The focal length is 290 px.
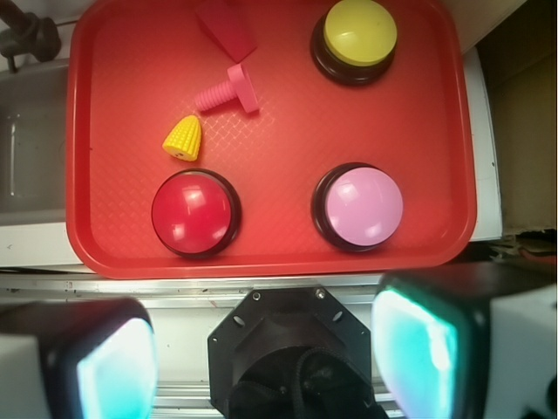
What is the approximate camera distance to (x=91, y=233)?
0.282 meters

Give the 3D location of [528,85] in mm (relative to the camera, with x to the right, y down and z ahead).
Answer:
(271, -132, 262)

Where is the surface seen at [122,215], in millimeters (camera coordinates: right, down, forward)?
(-143, 1, 285)

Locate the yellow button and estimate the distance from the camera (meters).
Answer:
[357,40], 0.266 meters

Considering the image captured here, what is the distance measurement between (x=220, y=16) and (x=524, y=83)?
32.5 centimetres

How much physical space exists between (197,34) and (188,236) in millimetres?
215

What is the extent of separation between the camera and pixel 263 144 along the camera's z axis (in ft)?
0.958

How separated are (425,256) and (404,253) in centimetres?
2.0

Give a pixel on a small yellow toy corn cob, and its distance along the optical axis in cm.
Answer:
(183, 139), 26.6 cm

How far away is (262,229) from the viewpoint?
288 millimetres

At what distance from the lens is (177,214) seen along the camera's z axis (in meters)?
0.252

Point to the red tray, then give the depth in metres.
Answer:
[269, 105], 0.294 metres

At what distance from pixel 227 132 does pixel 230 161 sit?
3.1cm

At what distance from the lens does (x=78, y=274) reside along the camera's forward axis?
0.934 ft

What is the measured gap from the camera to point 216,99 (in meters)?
0.273

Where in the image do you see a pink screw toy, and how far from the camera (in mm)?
(230,91), 271 mm

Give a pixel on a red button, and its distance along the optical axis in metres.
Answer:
(194,211), 0.252 metres

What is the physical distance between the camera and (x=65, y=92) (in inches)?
11.63

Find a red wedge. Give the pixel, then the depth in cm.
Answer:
[227, 25], 29.0 cm

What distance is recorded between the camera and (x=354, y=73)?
0.283m
